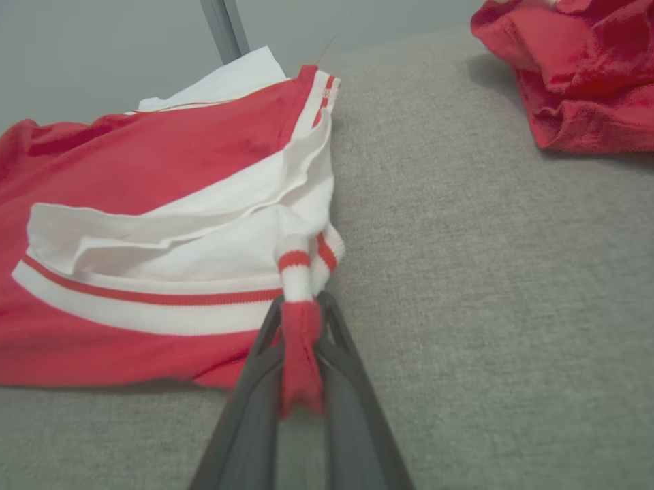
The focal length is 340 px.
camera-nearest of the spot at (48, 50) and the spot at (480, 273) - The spot at (480, 273)
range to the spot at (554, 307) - 112mm
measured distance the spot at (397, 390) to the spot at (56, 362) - 129mm
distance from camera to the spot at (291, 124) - 193mm
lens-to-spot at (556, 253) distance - 125mm
